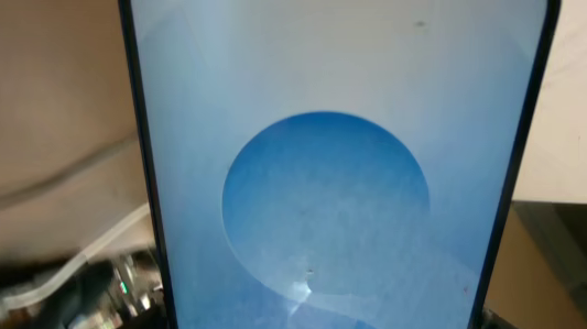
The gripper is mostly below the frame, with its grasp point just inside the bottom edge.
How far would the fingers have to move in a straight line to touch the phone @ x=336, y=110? Roughly 57 mm.
